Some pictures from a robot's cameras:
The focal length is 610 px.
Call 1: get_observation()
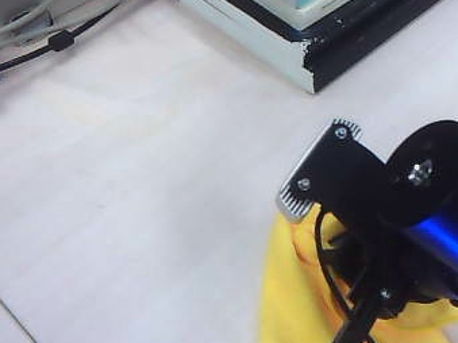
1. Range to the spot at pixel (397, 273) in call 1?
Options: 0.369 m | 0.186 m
0.369 m
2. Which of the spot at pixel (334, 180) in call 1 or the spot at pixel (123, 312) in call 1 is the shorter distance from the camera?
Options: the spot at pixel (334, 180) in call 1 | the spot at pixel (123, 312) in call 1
the spot at pixel (334, 180) in call 1
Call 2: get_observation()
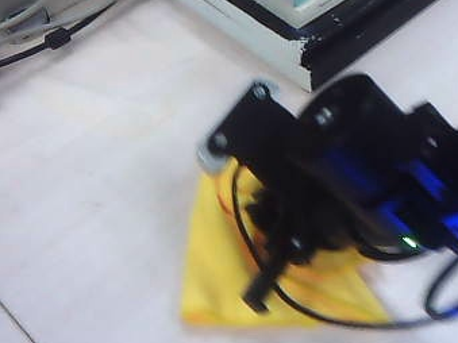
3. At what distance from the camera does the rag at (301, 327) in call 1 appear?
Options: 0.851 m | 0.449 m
0.449 m
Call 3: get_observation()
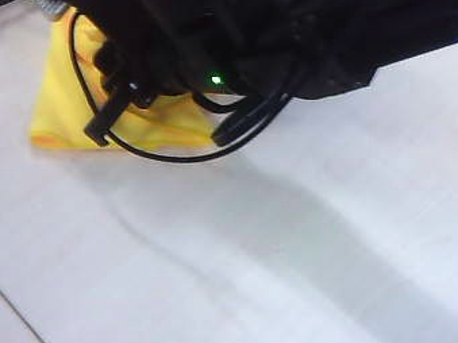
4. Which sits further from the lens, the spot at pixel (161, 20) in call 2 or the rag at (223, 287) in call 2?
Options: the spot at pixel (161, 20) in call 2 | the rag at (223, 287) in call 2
the spot at pixel (161, 20) in call 2
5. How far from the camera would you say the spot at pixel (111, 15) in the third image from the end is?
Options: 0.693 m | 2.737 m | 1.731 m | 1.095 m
0.693 m
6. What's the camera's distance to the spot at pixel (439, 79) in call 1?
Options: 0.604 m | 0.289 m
0.604 m
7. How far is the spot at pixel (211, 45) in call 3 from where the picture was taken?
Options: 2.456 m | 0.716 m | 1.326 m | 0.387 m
0.387 m
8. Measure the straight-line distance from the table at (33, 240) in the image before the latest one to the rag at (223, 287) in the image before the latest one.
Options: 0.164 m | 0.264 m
0.164 m
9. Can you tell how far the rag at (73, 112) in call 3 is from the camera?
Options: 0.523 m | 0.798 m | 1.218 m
0.523 m
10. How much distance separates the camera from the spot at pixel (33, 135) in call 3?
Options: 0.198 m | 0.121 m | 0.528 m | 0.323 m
0.528 m
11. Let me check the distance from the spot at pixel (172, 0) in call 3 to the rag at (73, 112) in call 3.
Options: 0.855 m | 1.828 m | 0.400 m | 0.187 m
0.187 m
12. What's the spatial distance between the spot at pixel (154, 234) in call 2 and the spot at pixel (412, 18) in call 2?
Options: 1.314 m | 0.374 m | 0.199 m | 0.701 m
0.374 m
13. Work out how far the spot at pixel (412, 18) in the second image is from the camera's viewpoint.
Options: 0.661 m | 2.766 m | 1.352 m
0.661 m
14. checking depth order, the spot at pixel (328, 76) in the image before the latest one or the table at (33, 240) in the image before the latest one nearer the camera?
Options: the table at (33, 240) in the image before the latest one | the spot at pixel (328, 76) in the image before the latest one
the table at (33, 240) in the image before the latest one
